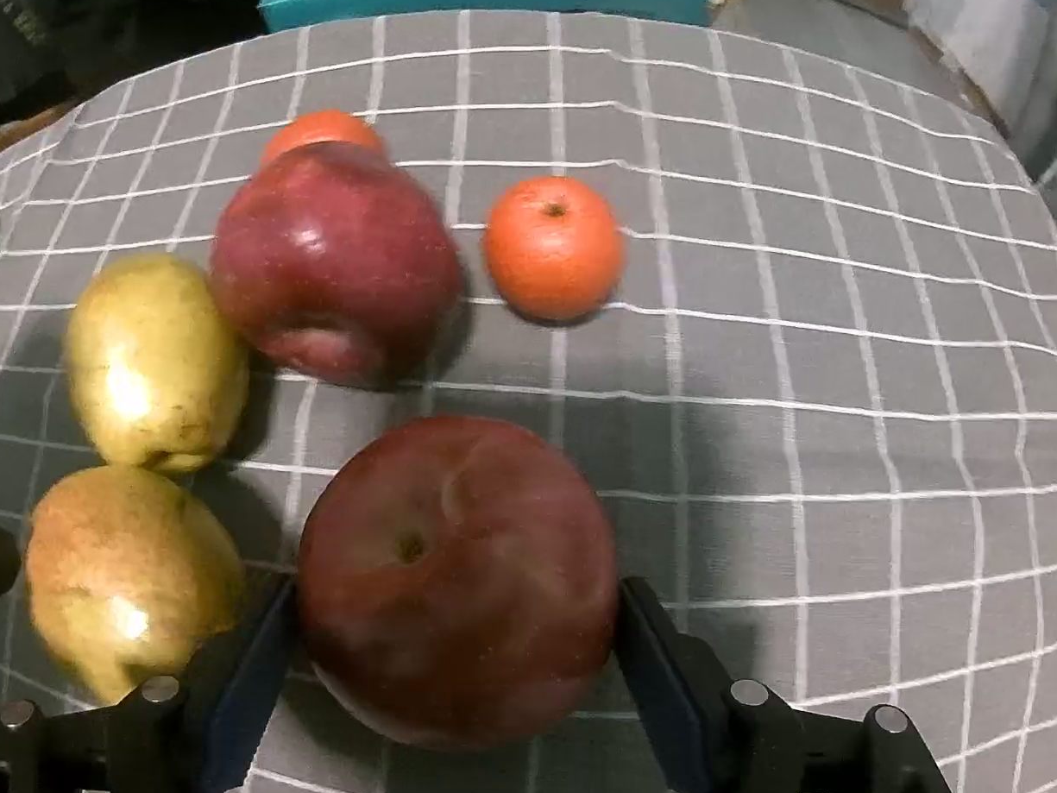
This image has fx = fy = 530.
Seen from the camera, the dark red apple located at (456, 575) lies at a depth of 8.6 centimetres.
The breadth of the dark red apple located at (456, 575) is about 6.1 centimetres.
